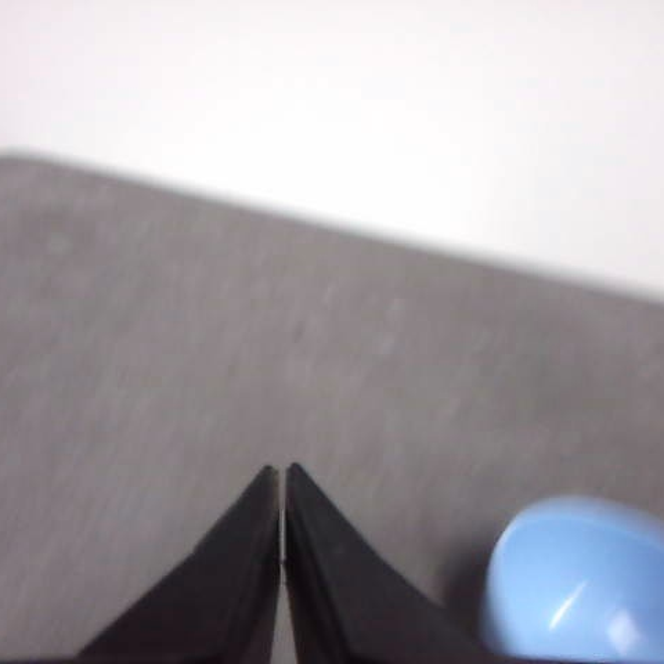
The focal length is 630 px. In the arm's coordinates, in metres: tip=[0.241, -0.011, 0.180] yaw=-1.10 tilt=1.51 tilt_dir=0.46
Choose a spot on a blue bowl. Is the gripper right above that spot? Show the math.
Blue bowl: at (596, 583)
Going straight down, the gripper lands: below the picture
Offset right in the picture ≈ 0.186 m
Offset up in the picture ≈ 0.136 m
Picture right, in the arm's axes = (cos(yaw), sin(yaw)) = (cos(-1.10), sin(-1.10)) = (0.454, -0.891)
Picture up, in the arm's axes = (-sin(yaw), cos(yaw)) = (0.891, 0.454)
Move = offset right × picture right + offset up × picture up = 0.186 × (0.454, -0.891) + 0.136 × (0.891, 0.454) = (0.206, -0.104) m
Goal = tip + move = (0.241, -0.011) + (0.206, -0.104) = (0.447, -0.115) m
Length of the move = √(0.206² + (-0.104)²) = 0.231 m
Lined up (within 0.02 m)? 0.231 ≥ 0.02, so no
